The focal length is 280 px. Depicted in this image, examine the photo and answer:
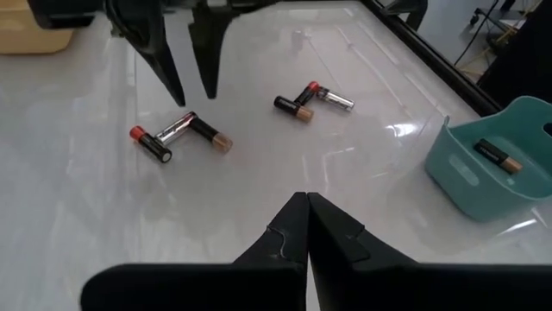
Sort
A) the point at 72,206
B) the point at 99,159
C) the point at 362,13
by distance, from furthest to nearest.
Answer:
the point at 362,13 → the point at 99,159 → the point at 72,206

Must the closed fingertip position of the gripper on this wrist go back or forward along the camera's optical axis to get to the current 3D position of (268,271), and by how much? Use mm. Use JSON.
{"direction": "back", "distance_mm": 75}

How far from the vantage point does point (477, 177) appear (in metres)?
0.243

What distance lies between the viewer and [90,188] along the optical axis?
0.247 m

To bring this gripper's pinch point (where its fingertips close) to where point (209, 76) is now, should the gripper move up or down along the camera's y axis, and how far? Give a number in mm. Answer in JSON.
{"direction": "up", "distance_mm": 91}

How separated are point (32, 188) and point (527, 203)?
0.418 m

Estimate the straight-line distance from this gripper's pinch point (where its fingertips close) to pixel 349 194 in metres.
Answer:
0.175

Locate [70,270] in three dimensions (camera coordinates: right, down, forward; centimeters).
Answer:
(-15.4, 8.3, 20.4)

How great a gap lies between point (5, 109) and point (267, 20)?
37.9cm

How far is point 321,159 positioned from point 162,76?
171mm

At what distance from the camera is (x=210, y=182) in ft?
0.869

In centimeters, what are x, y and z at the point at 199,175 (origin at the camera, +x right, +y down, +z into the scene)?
(-7.6, 1.7, 26.8)

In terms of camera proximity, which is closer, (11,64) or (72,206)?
(72,206)

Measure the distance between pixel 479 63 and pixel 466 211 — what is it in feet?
8.403

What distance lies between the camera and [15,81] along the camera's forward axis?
322mm

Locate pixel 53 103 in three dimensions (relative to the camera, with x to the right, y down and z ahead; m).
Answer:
(-0.250, -0.061, 0.308)

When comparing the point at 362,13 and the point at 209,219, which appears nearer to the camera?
the point at 209,219

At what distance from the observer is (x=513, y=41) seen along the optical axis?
128.6cm

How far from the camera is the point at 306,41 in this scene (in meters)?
0.451

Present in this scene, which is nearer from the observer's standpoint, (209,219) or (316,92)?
(209,219)

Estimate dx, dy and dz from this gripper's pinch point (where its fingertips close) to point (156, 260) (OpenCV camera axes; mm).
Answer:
(-105, 61, 106)

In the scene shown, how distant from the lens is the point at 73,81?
33.3 centimetres

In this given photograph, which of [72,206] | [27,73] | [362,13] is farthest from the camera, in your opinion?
[362,13]

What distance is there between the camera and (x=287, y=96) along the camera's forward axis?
0.358 metres

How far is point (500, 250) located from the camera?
25.2cm

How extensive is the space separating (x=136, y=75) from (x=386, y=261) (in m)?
0.380

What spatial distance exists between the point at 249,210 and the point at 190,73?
0.214m
